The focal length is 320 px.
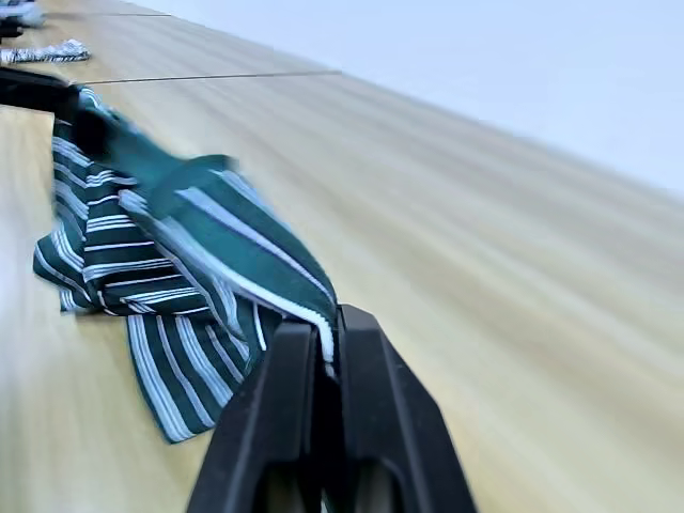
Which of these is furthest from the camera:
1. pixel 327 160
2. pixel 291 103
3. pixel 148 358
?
pixel 291 103

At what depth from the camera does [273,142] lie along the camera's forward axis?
0.527 m

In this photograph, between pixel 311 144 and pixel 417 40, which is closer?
pixel 311 144

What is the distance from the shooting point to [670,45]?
18.88 inches

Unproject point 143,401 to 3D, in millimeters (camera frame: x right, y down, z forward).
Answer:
(-121, 76, 197)

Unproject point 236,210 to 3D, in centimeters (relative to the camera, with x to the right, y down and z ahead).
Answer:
(-3.9, -2.4, 11.9)

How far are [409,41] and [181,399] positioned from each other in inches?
34.37

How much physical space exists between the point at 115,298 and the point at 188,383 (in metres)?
0.084

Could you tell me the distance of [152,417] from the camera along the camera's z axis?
0.629 feet

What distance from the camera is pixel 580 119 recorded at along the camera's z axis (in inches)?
23.87

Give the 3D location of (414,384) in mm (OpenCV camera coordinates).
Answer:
(15, 22, 66)

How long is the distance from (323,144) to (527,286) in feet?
1.243

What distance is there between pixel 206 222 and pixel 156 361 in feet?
0.457

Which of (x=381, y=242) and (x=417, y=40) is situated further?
(x=417, y=40)

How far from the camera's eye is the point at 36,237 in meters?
0.299

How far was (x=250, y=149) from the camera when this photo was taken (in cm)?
50.5

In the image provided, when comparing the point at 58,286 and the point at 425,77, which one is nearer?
the point at 58,286

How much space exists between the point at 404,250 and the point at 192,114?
0.469 metres

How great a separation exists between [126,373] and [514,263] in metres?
0.369

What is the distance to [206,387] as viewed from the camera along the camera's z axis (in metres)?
0.205

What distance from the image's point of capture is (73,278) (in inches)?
9.50

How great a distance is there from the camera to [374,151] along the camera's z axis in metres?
0.537

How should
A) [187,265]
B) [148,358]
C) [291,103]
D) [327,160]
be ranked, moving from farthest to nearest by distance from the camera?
[291,103] > [327,160] > [148,358] > [187,265]
